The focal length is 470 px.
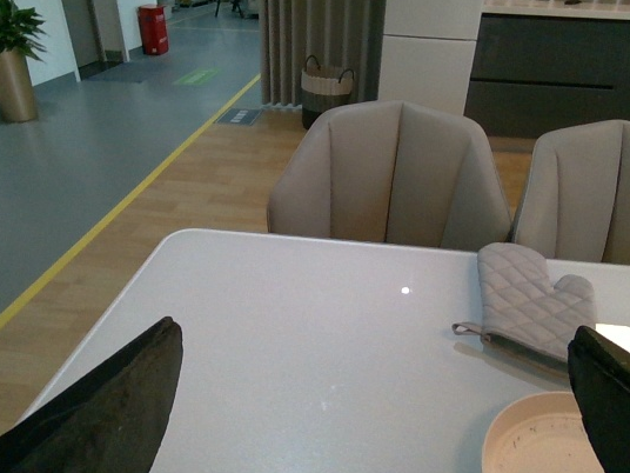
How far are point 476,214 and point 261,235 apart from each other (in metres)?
0.400

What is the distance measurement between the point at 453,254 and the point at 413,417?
34.7cm

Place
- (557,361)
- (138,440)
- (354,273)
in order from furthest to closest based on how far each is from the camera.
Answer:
1. (354,273)
2. (557,361)
3. (138,440)

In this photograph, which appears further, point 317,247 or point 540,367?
point 317,247

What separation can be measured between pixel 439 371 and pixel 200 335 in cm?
30.2

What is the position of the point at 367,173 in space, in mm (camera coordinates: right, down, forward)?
(102, -122, 914)

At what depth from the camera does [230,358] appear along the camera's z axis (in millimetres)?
574

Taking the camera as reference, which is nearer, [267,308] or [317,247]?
[267,308]

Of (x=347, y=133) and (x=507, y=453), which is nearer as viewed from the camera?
(x=507, y=453)

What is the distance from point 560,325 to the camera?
575 millimetres

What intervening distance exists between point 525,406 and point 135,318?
1.610 feet

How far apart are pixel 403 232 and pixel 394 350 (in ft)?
1.403

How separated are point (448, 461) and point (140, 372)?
0.443 metres

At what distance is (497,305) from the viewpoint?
60.9cm

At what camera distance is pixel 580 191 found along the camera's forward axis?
0.856m

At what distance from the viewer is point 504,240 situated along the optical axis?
33.05 inches

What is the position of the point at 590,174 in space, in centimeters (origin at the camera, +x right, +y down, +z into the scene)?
(51.2, -11.5, 85.0)

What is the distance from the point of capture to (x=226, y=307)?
65.9 cm

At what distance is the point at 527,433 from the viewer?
0.460 m

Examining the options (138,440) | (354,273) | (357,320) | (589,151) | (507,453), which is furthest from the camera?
(589,151)

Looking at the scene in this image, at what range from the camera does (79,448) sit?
67 millimetres

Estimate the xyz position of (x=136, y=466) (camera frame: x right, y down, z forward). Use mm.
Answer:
(-32, 41, 84)

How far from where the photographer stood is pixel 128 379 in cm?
7.9
